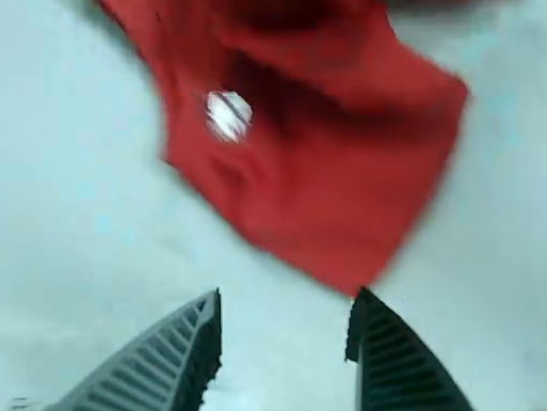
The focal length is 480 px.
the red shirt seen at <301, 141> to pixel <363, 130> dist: 32 millimetres
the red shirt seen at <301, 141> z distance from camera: 258 millimetres
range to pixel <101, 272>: 284 millimetres
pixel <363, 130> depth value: 250 millimetres
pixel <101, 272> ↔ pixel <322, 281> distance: 132 millimetres
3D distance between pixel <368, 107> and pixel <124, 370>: 188 millimetres
